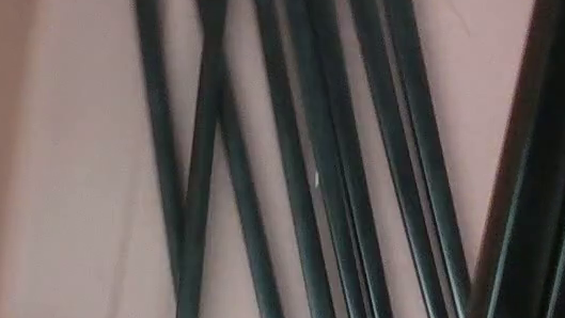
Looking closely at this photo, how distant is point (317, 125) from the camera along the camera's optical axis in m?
0.26

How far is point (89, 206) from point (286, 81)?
64 mm

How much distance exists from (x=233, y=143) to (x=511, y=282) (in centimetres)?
14.3

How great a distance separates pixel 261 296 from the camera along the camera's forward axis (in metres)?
0.26

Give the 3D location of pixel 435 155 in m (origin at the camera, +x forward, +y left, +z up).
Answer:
(0.256, -0.038, 0.001)

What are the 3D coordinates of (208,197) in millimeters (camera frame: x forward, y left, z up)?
(264, 20, -11)

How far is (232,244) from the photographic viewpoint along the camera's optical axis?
265mm

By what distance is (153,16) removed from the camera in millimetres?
259

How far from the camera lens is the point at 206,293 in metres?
0.27

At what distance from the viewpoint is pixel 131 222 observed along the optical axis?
266mm

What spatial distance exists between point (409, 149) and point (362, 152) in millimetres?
12

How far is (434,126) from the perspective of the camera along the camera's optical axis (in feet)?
0.84

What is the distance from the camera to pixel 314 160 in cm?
26.1

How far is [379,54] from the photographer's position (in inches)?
10.15

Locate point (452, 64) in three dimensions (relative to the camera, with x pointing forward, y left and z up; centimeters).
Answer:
(26.2, -4.3, 2.4)

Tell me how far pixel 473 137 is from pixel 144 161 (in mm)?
87

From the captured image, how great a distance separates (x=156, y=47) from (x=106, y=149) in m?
0.03

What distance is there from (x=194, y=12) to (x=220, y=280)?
2.89 inches
